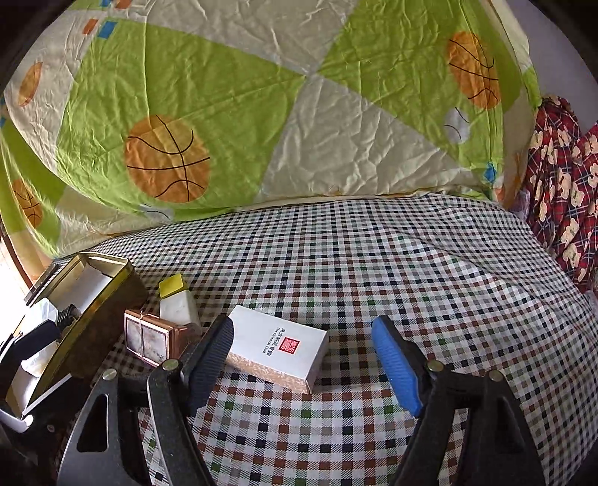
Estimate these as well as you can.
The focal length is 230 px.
> Checking: how far is the checked cloth at <410, 262> from my camera right now?
1) 0.233 m
2) 0.082 m
3) 0.048 m
4) 0.138 m
1)
> How far away does the red seal at <289, 345> sit from the point where this was shot?
1) 0.218 m
2) 0.062 m
3) 0.143 m
4) 0.094 m
3)
> Point <387, 415> is how far from the camera?
1) 0.055 m
2) 0.115 m
2)
> Q: distance between point <335, 249> and the red seal at <289, 345>?
1) 0.039 m
2) 0.288 m
3) 0.076 m
4) 0.148 m
4)
> For the log: distance between point <480, 363> and the checked cloth at <410, 262>?
1) 0.097 m
2) 0.136 m
2)
> Which is closer: point <380, 430>, point <359, 359>?
1) point <359, 359>
2) point <380, 430>
2)
> I'd like the distance from the camera to point <300, 352>.
1) 0.080 m
2) 0.138 m
2)
